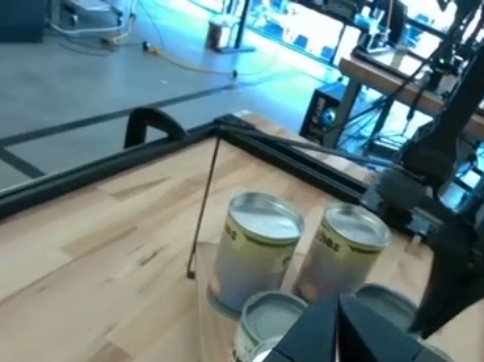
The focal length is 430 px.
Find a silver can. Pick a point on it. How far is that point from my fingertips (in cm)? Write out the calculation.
Where the fingertips would meet: pixel (334, 314), depth ≈ 11.0 cm
Silver can: pixel (262, 224), depth ≈ 35.2 cm
Forward = object depth − fingertip depth = 35.2 − 11.0 = 24.2 cm
Right of the fingertips ≈ -3.7 cm
Down from the fingertips ≈ -3.2 cm
Total distance = √(forward² + right² + down²) = √(24.2² + (-3.7)² + (-3.2)²) = 24.7 cm
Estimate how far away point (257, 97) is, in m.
3.710
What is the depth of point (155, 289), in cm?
44.8
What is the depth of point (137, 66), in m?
3.430
